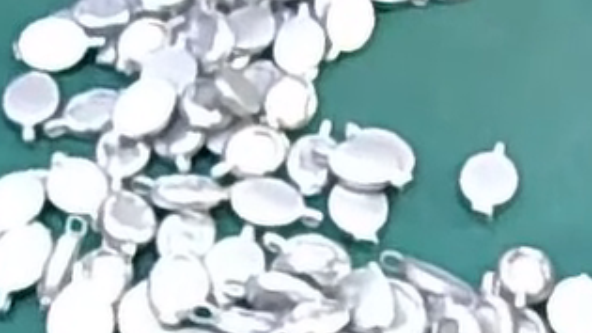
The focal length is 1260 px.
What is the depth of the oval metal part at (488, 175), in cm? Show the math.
Endpoints: (471, 155), (501, 210)
True span ≈ 1.6 cm
Span in the image = √((501 - 471)² + (210 - 155)²) = 63 px
Depth = focal length · true span / span in the image = 1260 · 1.6 / 63 = 32.0 cm
